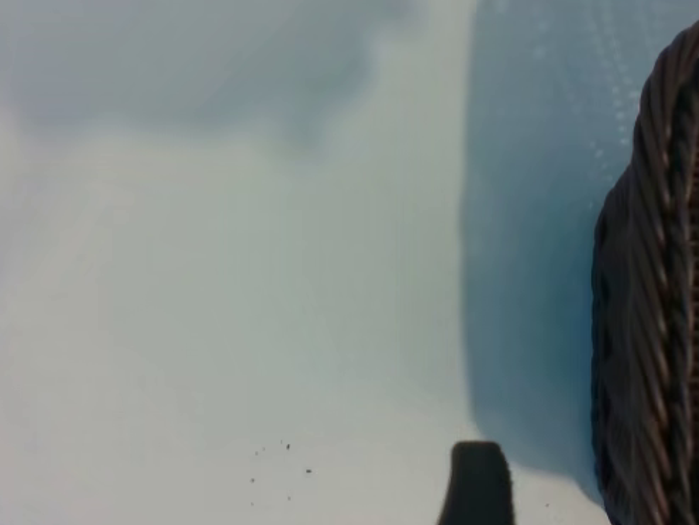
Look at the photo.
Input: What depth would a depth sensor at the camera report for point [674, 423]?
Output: 0.187 m
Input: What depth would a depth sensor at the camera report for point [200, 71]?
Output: 0.263 m
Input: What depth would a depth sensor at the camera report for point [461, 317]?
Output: 0.270 m
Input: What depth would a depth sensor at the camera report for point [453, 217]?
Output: 0.271 m
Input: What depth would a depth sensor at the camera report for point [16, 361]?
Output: 0.250 m
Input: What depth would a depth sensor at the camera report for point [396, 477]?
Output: 0.264 m
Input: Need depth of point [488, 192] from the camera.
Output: 0.274 m
